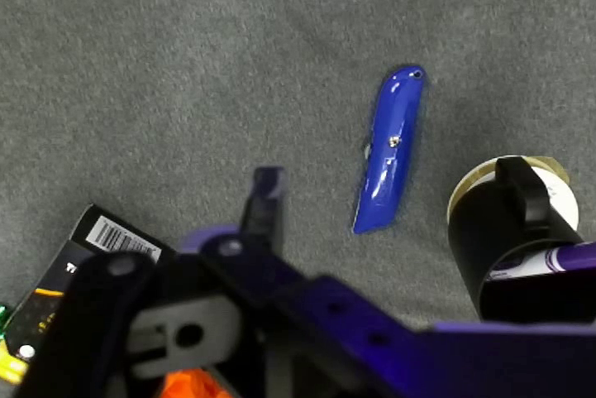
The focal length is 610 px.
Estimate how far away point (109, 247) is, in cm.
43.7
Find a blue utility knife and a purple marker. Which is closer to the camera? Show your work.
Blue utility knife: pixel (388, 149), depth ≈ 45.8 cm
Purple marker: pixel (555, 258), depth ≈ 36.4 cm
Depths: 36.4 < 45.8
Closer: purple marker
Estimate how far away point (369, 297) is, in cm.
51.0
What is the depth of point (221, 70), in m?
0.446
